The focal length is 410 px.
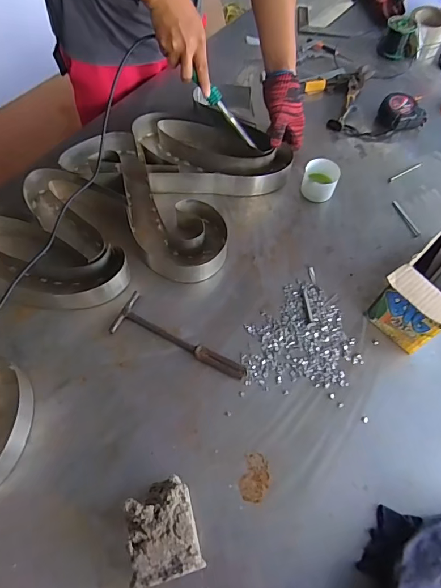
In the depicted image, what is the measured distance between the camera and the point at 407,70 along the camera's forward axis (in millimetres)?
1077

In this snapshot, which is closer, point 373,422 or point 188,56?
point 373,422

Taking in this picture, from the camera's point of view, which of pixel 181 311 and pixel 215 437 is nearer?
pixel 215 437

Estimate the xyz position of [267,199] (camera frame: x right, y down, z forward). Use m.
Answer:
(0.094, -0.187, 0.819)

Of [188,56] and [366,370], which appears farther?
[188,56]

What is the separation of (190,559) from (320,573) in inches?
6.92

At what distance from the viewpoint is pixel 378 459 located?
0.587 m

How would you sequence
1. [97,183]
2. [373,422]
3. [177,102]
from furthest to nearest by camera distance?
1. [177,102]
2. [97,183]
3. [373,422]

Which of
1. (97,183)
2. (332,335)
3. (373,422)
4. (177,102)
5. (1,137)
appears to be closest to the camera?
(373,422)

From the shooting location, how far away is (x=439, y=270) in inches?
26.21

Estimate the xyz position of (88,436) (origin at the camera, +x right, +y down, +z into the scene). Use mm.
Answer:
(-189, 204, 590)

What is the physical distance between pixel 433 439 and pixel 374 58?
977 millimetres

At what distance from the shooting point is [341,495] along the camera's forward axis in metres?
0.563

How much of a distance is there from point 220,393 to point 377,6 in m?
1.244

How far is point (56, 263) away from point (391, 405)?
586mm

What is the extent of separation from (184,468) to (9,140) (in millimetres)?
1566

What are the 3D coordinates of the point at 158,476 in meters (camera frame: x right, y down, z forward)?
(-0.084, 0.250, 0.563)

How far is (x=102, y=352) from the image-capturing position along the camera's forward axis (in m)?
0.648

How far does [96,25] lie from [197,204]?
46.4cm

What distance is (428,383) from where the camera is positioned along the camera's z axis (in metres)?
0.651

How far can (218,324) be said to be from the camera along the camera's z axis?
2.228ft

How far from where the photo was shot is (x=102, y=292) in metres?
0.700

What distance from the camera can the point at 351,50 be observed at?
1.065 m
